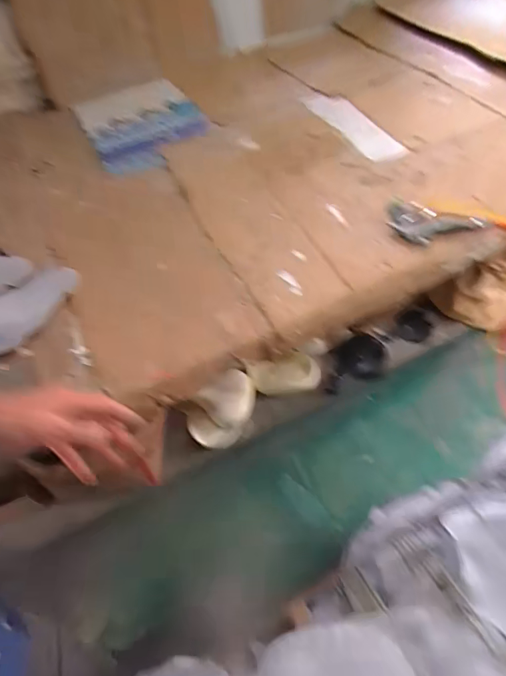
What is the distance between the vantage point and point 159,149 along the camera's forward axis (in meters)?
1.282

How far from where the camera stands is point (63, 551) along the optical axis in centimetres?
119.9

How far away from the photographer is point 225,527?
128.6cm

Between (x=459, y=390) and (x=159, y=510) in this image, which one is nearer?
(x=159, y=510)

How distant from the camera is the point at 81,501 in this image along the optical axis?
123.1cm

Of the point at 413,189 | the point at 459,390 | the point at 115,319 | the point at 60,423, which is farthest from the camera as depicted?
the point at 459,390

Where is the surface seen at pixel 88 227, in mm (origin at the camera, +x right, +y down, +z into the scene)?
(-429, -287, 1071)

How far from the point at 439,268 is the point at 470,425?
0.663m

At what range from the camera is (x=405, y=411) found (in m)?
1.487

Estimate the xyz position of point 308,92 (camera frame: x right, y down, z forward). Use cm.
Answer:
(19.7, -86.9, 145.7)

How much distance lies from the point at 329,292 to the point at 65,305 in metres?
0.595

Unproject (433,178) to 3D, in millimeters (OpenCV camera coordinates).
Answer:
(500, -443, 1141)

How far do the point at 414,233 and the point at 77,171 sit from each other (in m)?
0.974

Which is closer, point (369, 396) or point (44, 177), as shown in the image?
point (44, 177)

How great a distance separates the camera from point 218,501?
130.8 centimetres

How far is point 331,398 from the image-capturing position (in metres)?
1.447

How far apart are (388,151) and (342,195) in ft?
0.605

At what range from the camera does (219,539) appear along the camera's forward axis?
4.183ft

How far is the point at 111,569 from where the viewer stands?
47.81 inches

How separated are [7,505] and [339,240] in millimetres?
1143

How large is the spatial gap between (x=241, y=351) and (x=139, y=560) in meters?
0.811

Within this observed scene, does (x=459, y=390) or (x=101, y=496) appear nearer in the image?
(x=101, y=496)

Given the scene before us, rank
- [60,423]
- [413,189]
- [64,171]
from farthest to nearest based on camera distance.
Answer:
[64,171], [413,189], [60,423]
